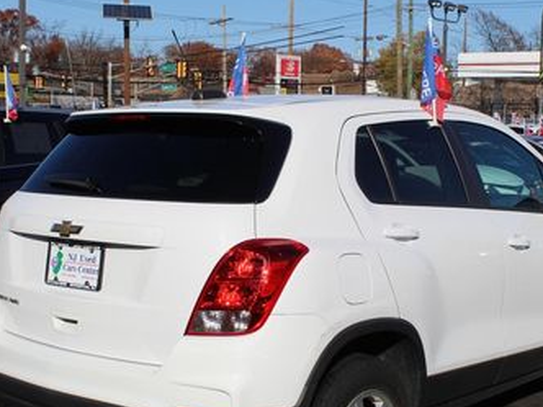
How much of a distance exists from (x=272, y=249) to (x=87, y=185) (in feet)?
3.12

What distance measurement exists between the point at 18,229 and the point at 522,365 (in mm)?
2606

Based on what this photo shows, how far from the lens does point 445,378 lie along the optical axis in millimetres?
4174

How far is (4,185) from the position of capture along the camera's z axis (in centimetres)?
855

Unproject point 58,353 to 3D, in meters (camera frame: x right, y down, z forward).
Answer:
(-0.86, 0.61, 3.73)

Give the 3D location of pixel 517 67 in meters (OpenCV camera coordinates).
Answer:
(12.98, -7.14, 48.97)

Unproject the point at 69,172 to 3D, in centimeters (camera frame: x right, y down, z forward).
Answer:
(-88, -14, 407)

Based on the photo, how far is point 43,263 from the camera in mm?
3882

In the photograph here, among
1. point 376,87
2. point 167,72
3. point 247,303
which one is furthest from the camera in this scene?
point 376,87

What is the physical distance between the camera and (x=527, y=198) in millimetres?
4948

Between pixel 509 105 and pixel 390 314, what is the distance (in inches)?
2963

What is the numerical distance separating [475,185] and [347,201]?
1058 millimetres

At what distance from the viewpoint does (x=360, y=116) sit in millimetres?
4140

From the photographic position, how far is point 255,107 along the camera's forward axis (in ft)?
13.1

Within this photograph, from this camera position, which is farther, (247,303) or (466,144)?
(466,144)

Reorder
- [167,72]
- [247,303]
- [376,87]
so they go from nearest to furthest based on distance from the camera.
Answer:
[247,303] < [167,72] < [376,87]

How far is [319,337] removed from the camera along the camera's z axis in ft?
11.3

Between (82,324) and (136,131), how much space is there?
898 millimetres

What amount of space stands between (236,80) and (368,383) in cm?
752

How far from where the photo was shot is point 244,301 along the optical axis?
3365 millimetres

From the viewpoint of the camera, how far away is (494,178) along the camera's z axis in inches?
188

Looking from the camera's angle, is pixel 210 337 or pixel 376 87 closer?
pixel 210 337
